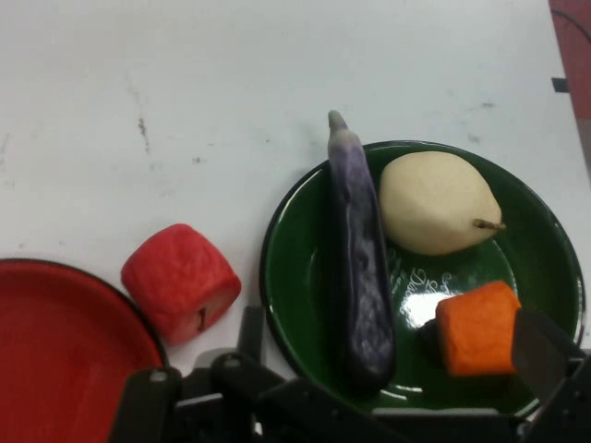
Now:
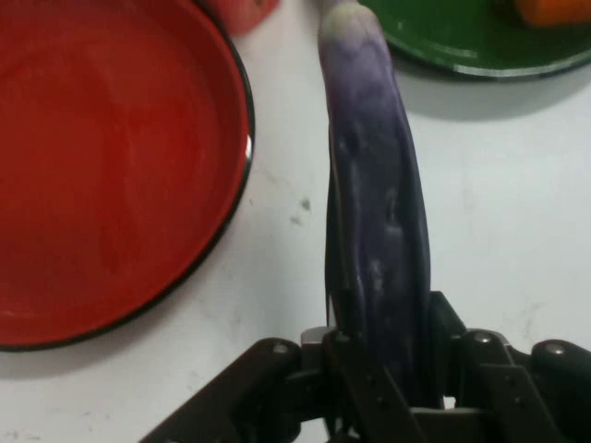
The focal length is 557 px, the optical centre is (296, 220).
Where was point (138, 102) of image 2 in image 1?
[79, 402]
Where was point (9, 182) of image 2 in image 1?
out of view
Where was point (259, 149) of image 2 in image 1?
out of view
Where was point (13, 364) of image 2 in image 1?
out of view
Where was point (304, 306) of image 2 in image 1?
out of view
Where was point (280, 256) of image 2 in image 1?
out of view
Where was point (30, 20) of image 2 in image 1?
out of view
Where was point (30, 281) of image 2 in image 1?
out of view
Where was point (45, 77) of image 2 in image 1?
out of view
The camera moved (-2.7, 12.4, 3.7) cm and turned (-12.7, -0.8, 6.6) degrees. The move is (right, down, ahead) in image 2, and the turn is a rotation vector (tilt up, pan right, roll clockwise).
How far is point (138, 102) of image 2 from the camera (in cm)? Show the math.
In image 1: (79, 402)
Lens distortion: small
With the camera's turn undone = (79, 402) rotated by (12.7, 0.8, -6.6) degrees = (113, 294)
Disparity in y = 294 − 102 = 192 px
Pixels from centre = 294 − 220 = 74 px
Depth = (focal length × move down − pixels from centre × move ahead) / disparity = (557 × 12.4 − 74 × 3.7) / 192 = (6906.8 − 273.8) / 192 = 6633 / 192 = 34.5 cm
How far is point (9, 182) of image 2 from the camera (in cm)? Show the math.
In image 1: out of view, so can't triangulate
Estimated depth ≈ 33.9 cm
